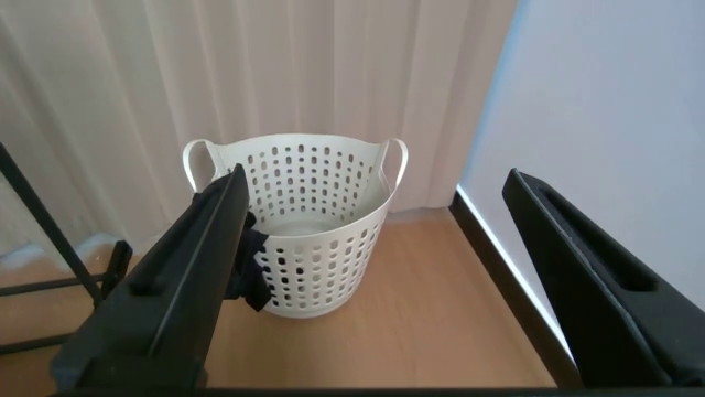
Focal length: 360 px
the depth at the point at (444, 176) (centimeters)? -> 108.1
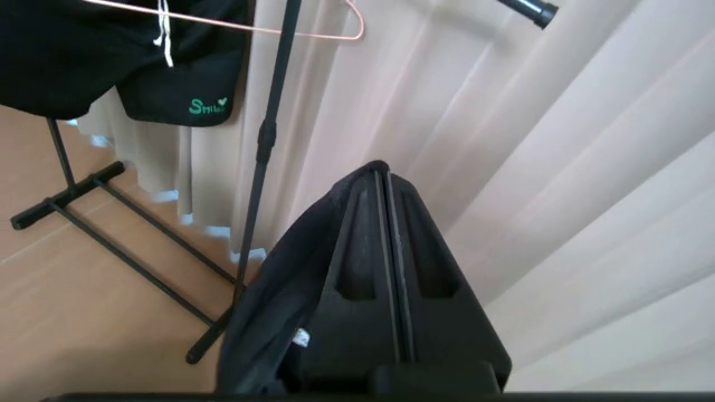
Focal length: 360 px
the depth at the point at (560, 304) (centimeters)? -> 79.2
